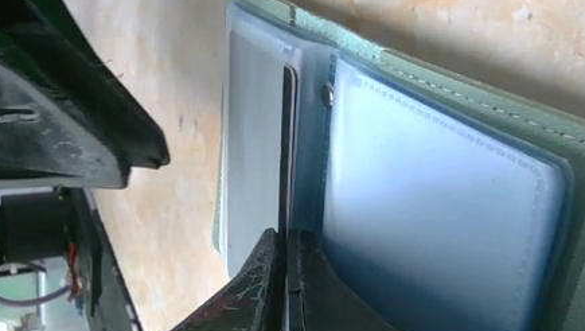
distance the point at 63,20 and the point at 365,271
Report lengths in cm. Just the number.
13.9

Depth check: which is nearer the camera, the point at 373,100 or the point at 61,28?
point at 373,100

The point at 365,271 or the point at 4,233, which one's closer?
point at 365,271

